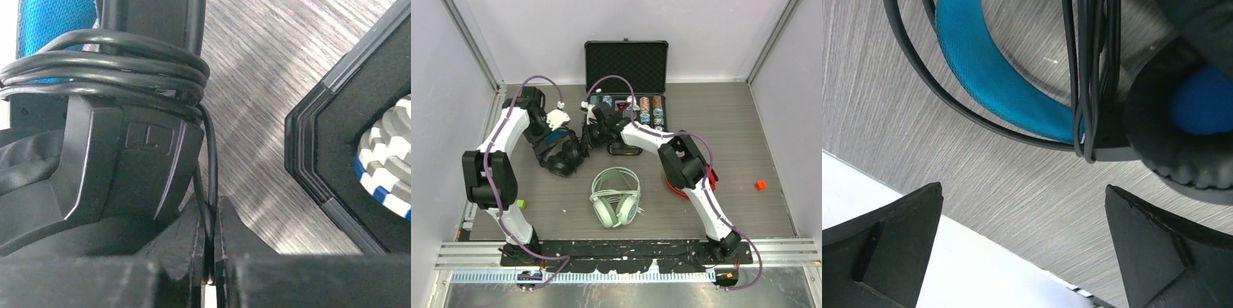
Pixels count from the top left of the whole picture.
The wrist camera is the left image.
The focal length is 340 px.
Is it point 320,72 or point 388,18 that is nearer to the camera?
point 388,18

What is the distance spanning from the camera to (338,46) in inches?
5.48

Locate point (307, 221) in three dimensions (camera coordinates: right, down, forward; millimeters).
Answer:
(48, 32, 155)

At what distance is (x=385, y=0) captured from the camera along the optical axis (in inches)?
5.02

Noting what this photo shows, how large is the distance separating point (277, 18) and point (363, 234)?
0.345ft

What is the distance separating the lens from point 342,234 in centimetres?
14.6

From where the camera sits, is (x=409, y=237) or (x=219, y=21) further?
(x=219, y=21)

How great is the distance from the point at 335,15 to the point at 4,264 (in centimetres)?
14.5

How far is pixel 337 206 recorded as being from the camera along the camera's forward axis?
95mm

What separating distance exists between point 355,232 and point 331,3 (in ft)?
0.320

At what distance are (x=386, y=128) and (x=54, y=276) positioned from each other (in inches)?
3.09

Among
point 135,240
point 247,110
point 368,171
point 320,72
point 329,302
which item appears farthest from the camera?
point 247,110

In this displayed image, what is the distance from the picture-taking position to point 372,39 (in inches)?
3.40

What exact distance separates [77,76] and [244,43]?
9.5 cm

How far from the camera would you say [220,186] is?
181 mm

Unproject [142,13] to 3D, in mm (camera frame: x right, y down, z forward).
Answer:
(-19, -41, 100)

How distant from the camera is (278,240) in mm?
165

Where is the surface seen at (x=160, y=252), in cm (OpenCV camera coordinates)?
(-1.1, 2.4, 8.3)

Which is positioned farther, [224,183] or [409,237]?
[224,183]

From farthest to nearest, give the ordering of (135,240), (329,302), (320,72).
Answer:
(320,72)
(135,240)
(329,302)

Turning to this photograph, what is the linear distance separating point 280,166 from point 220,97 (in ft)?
0.155

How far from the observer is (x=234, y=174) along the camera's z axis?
0.575ft

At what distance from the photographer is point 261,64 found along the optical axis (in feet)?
0.525
